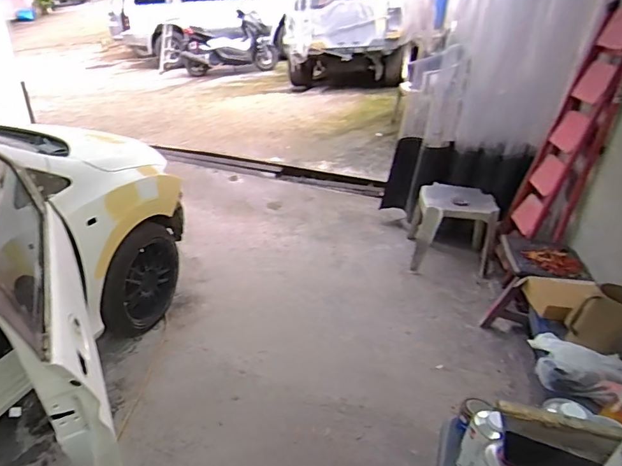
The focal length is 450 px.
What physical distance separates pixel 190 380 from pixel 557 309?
63.28 inches

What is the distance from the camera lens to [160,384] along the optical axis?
2.004m

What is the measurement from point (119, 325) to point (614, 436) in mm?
1964

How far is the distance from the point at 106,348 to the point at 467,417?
1.856m

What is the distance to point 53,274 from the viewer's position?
3.544 ft

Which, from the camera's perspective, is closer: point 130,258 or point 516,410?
point 516,410

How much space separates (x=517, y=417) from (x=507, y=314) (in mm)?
1746

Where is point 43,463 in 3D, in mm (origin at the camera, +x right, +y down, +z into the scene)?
(-1123, 967, 1633)

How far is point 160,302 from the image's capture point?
245.0cm

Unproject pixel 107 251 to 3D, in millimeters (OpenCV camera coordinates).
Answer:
(-969, 85, 2004)

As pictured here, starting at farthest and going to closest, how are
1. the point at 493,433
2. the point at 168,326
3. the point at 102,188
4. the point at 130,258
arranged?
the point at 168,326
the point at 130,258
the point at 102,188
the point at 493,433

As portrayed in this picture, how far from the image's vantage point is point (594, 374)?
67.05 inches

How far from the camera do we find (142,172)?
88.34 inches

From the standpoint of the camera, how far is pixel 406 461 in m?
1.835

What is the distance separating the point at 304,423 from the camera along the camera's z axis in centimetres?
197.4

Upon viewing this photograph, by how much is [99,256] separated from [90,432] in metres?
1.182

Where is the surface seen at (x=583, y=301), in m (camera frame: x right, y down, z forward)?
(0.983, 0.274, 1.887)

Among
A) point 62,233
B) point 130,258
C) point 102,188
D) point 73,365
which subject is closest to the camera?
point 73,365

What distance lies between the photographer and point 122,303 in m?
2.168

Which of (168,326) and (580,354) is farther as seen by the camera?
(168,326)

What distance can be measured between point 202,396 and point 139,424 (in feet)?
1.044

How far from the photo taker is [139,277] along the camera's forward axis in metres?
2.287

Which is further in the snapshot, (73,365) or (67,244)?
(67,244)
